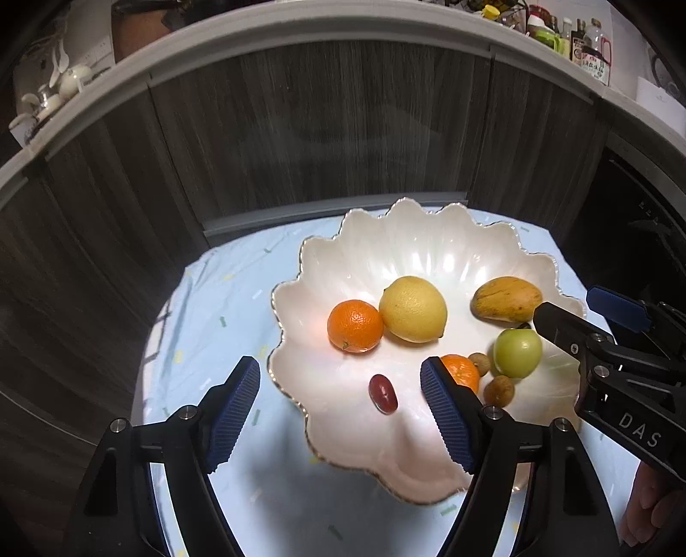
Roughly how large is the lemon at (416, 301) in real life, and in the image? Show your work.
Actual span ≈ 5.3 cm
Edges: (404, 339), (424, 279)
Apparent span = sqrt((424 - 404)^2 + (339 - 279)^2) = 63 px
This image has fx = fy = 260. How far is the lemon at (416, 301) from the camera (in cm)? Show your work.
Depth = focal length * actual span / apparent span = 260 * 5.3 / 63 = 21.9 cm
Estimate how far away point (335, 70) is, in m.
0.301
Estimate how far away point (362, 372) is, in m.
0.223
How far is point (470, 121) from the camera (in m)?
0.377
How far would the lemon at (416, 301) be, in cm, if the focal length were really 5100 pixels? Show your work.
Depth = focal length * actual span / apparent span = 5100 * 5.3 / 63 = 429.0 cm
